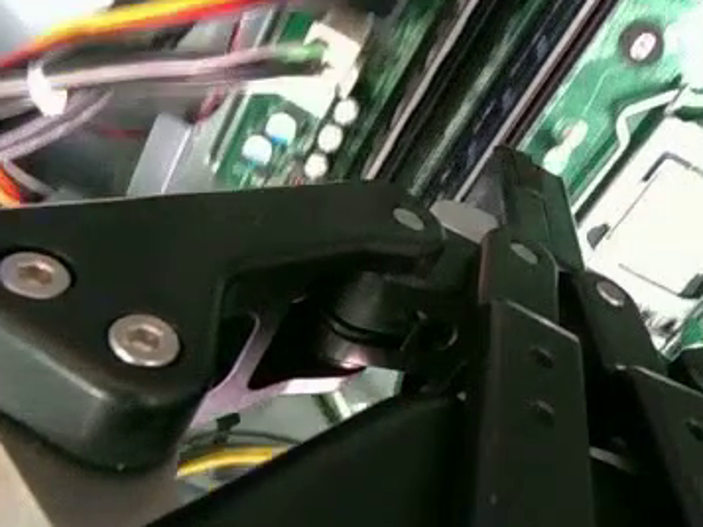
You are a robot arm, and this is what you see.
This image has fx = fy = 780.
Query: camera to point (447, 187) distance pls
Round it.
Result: Roughly 21 cm.
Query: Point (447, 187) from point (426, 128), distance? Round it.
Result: About 2 cm apart.
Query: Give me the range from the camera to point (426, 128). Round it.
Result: Roughly 20 cm.
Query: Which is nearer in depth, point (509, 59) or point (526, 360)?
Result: Point (526, 360), it seems.
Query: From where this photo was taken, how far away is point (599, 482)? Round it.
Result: The camera is 9 cm from point (599, 482).
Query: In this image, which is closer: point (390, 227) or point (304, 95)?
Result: That's point (390, 227).
